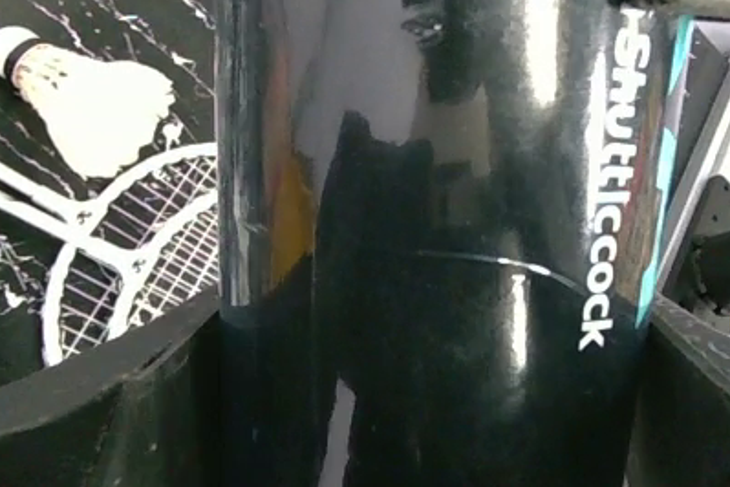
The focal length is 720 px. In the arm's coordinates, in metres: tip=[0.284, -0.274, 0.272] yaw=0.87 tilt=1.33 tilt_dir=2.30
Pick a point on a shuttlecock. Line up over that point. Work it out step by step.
Shuttlecock: pixel (101, 108)
Where the gripper would land: (430, 289)
Gap right in the image ≈ -0.061 m
Gap up in the image ≈ 0.137 m
Image right, in the arm's axes = (cos(yaw), sin(yaw)) = (cos(0.87), sin(0.87)) = (0.645, 0.764)
Image up, in the arm's axes = (-sin(yaw), cos(yaw)) = (-0.764, 0.645)
Move = gap right × image right + gap up × image up = -0.061 × (0.645, 0.764) + 0.137 × (-0.764, 0.645) = (-0.144, 0.042) m
Goal = tip + move = (0.284, -0.274) + (-0.144, 0.042) = (0.140, -0.232) m
Length of the move = √((-0.144)² + 0.042²) = 0.150 m
Lined up already (within 0.02 m)? 0.150 ≥ 0.02, so no
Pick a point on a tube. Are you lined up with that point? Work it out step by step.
Tube: pixel (447, 94)
Where the gripper would land: (430, 289)
Gap right in the image ≈ -0.036 m (measured parallel to the ground, though from here the point appears right of the landing spot)
Gap up in the image ≈ 0.001 m
Image right, in the arm's axes = (cos(yaw), sin(yaw)) = (cos(0.87), sin(0.87)) = (0.645, 0.764)
Image up, in the arm's axes = (-sin(yaw), cos(yaw)) = (-0.764, 0.645)
Move = gap right × image right + gap up × image up = -0.036 × (0.645, 0.764) + 0.001 × (-0.764, 0.645) = (-0.024, -0.027) m
Goal = tip + move = (0.284, -0.274) + (-0.024, -0.027) = (0.260, -0.301) m
Length of the move = √((-0.024)² + (-0.027)²) = 0.036 m
Lined up (within 0.02 m)? 0.036 ≥ 0.02, so no
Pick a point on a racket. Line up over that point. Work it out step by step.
Racket: pixel (138, 253)
Where the gripper would land: (430, 289)
Gap right in the image ≈ -0.029 m
Gap up in the image ≈ 0.075 m
Image right, in the arm's axes = (cos(yaw), sin(yaw)) = (cos(0.87), sin(0.87)) = (0.645, 0.764)
Image up, in the arm's axes = (-sin(yaw), cos(yaw)) = (-0.764, 0.645)
Move = gap right × image right + gap up × image up = -0.029 × (0.645, 0.764) + 0.075 × (-0.764, 0.645) = (-0.076, 0.026) m
Goal = tip + move = (0.284, -0.274) + (-0.076, 0.026) = (0.208, -0.248) m
Length of the move = √((-0.076)² + 0.026²) = 0.080 m
Lined up already (within 0.02 m)? 0.080 ≥ 0.02, so no
